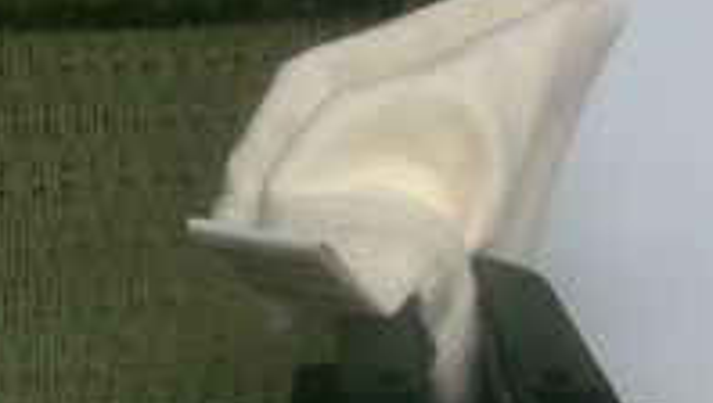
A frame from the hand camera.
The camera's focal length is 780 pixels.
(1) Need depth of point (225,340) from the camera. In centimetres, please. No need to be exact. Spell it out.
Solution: thirty-three centimetres
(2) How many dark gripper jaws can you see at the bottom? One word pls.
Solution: Two
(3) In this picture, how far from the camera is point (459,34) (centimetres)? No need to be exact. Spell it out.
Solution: fifteen centimetres
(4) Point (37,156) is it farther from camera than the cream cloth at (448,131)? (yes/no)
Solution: yes
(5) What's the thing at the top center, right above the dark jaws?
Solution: It's a piece of cream-colored cloth, bunched and folded.
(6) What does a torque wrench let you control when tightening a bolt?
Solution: How much torque is applied
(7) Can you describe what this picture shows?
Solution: A dark gripper is pinching a folded cream cloth with a white tag-like flap, with a green woven surface on the left and a plain pale area on the right.
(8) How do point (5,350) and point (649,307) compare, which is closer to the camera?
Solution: point (5,350)
